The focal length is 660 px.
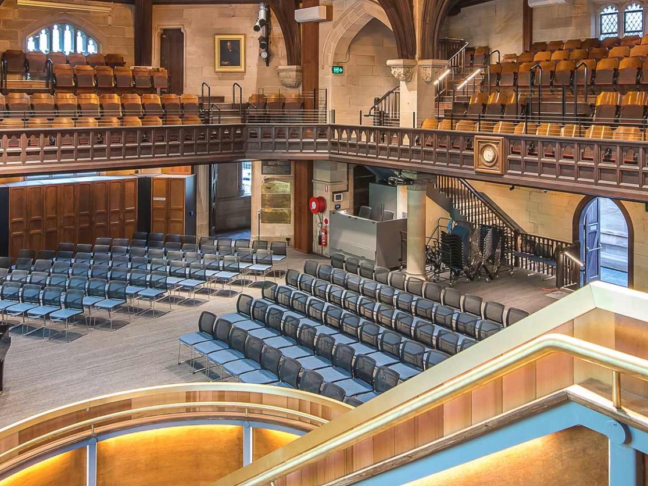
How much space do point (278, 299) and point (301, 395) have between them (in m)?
5.07

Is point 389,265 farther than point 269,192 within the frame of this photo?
No

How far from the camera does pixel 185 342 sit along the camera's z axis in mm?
9794

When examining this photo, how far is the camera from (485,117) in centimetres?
1442

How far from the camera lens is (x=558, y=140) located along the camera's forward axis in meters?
10.7

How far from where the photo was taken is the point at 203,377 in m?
9.84

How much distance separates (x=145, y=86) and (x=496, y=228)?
992cm

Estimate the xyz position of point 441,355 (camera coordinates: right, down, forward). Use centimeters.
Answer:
(152, 138, 851)

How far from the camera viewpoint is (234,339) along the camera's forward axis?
9.69 metres

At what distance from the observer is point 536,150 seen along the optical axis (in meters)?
11.2

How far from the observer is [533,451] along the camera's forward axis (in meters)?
1.62

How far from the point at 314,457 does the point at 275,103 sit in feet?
54.6

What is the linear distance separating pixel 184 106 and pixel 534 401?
649 inches

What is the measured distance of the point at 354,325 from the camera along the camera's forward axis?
32.3ft

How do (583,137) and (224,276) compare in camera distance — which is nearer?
(583,137)

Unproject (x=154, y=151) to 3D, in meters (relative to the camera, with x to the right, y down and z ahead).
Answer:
(-3.79, -2.13, 15.00)

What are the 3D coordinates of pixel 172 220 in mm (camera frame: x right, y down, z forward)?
(-4141, -717, 18690)

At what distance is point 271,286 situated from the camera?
1315 centimetres

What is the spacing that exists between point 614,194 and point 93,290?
9090mm

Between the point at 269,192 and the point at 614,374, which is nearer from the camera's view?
the point at 614,374

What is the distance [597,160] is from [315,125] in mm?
7950

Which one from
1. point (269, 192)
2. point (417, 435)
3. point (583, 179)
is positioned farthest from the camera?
point (269, 192)

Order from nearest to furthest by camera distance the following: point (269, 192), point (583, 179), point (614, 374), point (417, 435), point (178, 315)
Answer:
1. point (614, 374)
2. point (417, 435)
3. point (583, 179)
4. point (178, 315)
5. point (269, 192)
